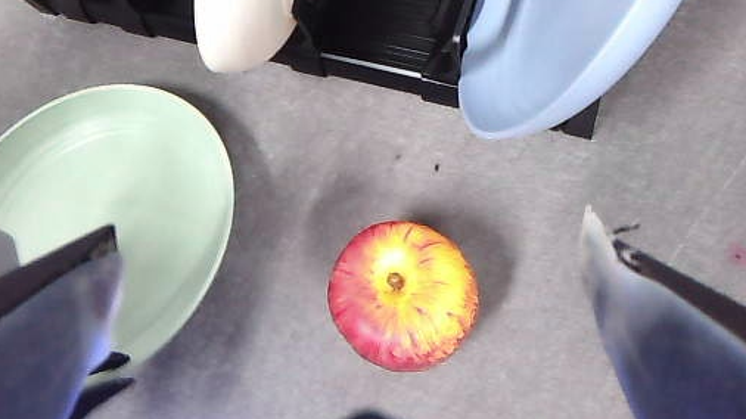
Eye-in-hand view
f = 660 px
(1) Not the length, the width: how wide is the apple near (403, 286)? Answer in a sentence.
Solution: A gripper closing on the apple near (403, 286) needs an opening of about 69 millimetres.
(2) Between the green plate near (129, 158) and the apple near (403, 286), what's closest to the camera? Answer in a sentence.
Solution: Between the green plate near (129, 158) and the apple near (403, 286), the lens is nearest to the apple.
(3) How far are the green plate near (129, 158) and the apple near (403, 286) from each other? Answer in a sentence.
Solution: Measured in 3D, the distance from the green plate near (129, 158) to the apple near (403, 286) is 220 millimetres.
